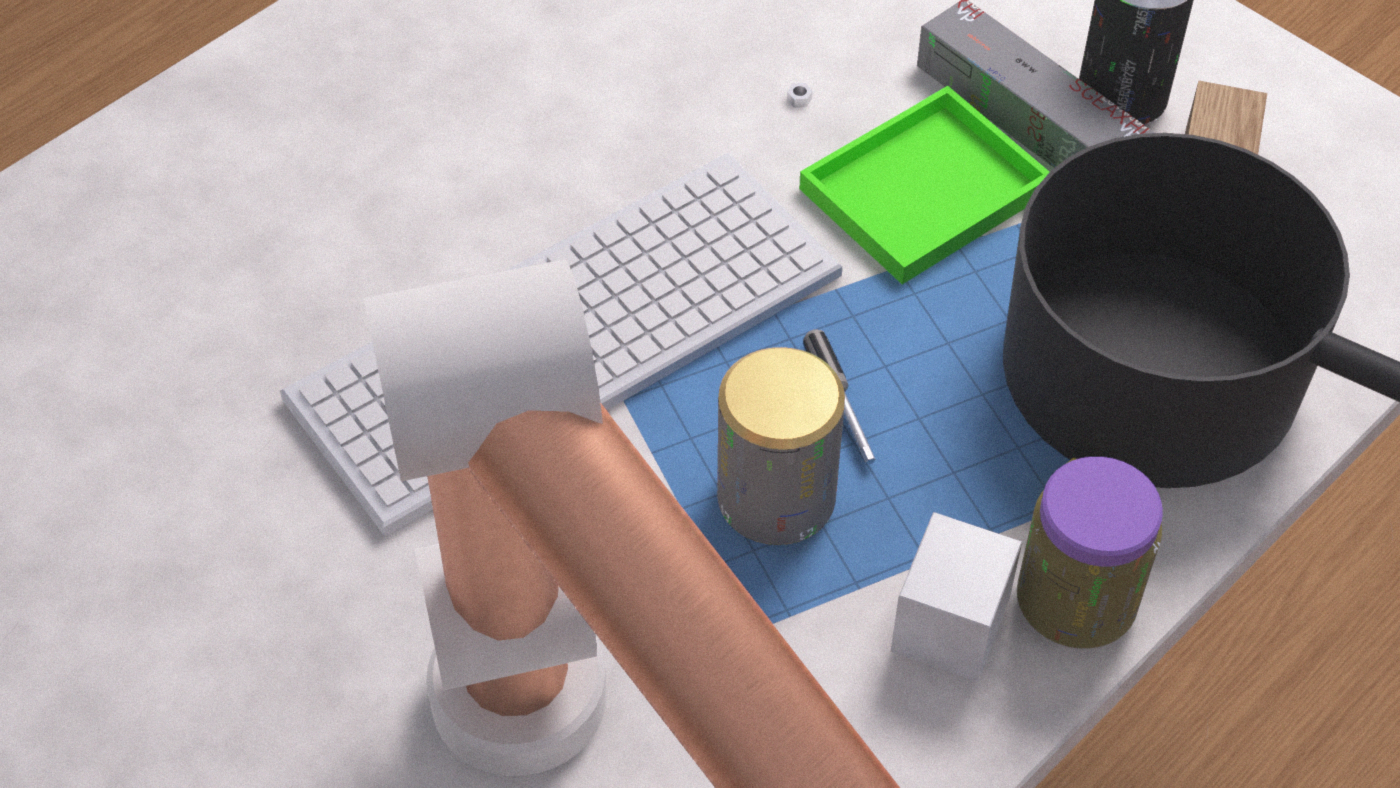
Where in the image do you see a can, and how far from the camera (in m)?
(779, 444), 1.194 m

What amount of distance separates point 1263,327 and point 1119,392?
0.189 m

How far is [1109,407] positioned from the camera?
125.6 cm

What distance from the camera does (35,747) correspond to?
47.19 inches

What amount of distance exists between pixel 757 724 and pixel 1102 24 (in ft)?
2.500

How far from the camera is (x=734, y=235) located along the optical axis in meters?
1.412

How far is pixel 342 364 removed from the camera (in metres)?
1.348

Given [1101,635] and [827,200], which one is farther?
[827,200]

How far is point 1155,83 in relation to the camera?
1457 millimetres

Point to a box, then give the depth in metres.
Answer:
(955, 596), 1.184 metres

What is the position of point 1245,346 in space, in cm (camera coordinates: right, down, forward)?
(35.9, -3.1, 136.9)

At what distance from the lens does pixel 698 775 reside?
3.896 feet

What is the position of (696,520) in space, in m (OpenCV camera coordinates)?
(-0.002, 0.079, 1.292)

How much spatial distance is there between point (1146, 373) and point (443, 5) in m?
0.642

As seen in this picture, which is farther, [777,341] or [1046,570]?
[777,341]

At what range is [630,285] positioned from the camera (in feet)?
4.541

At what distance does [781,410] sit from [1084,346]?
185mm

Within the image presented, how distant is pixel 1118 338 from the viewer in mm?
1373

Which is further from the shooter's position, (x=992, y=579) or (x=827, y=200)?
(x=827, y=200)
